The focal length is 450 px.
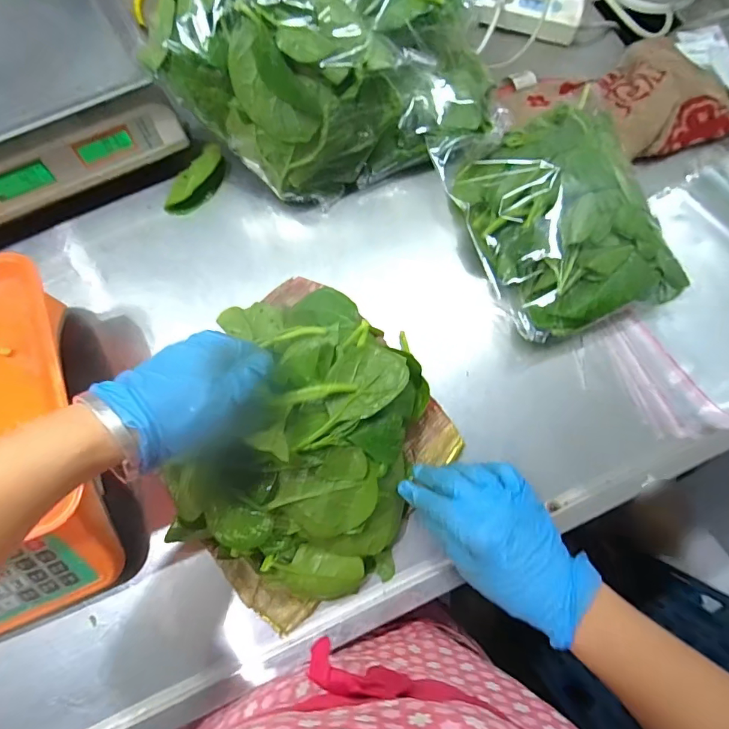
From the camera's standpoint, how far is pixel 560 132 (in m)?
0.489

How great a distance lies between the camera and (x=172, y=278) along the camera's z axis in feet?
1.704

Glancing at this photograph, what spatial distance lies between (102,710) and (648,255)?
0.670 m

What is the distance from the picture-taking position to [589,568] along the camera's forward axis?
0.327 metres

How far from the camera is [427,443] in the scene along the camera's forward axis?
0.462m

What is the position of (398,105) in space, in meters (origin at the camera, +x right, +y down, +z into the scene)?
(0.036, -0.278, 0.484)

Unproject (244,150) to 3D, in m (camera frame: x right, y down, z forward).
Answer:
(-0.129, -0.231, 0.486)

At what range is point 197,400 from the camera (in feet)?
0.862

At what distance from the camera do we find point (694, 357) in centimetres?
50.6

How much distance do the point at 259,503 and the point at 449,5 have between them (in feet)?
1.723

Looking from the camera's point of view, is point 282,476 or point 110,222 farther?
point 110,222

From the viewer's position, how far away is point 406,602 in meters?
0.406

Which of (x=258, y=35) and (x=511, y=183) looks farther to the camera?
(x=511, y=183)

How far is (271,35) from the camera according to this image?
1.348 ft

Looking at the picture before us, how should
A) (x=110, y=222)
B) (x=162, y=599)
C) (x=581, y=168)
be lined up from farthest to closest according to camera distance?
(x=110, y=222), (x=581, y=168), (x=162, y=599)

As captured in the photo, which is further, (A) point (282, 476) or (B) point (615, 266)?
(B) point (615, 266)

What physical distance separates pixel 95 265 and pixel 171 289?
0.297 feet

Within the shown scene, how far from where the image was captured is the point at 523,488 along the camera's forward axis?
355 mm

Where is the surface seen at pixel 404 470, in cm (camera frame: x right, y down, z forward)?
(3.9, 10.4, 44.2)

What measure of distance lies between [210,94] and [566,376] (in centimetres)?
46.5

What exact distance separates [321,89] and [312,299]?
0.676ft

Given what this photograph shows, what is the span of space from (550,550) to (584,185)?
0.356 meters

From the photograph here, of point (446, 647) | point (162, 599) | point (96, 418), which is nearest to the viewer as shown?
point (96, 418)
